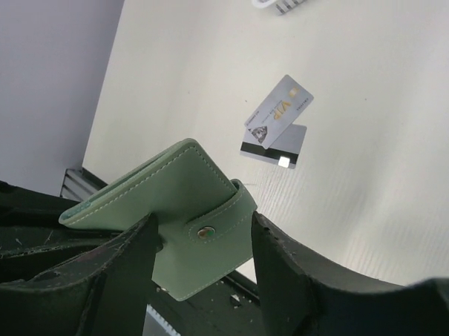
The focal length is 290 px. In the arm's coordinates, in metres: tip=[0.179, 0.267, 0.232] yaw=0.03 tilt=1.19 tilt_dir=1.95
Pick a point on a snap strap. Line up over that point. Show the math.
Snap strap: pixel (215, 226)
Spot straight below the gripper: (210, 220)
Gap right in the image ~ -0.001 m
Gap up in the image ~ -0.003 m
Image right, in the arm's axes = (cos(yaw), sin(yaw)) = (cos(0.03), sin(0.03)) = (1.000, 0.030)
Image up, in the arm's axes = (-sin(yaw), cos(yaw)) = (-0.030, 1.000)
Move = gap right * image right + gap up * image up = -0.001 * (1.000, 0.030) + (-0.003) * (-0.030, 1.000) = (-0.001, -0.003) m
Target = tip + move = (0.179, 0.267) + (-0.001, -0.003) = (0.178, 0.264) m
Length of the move = sqrt((-0.001)**2 + (-0.003)**2) = 0.003 m
Lined up before moving (within 0.02 m)? 0.003 < 0.02, so yes
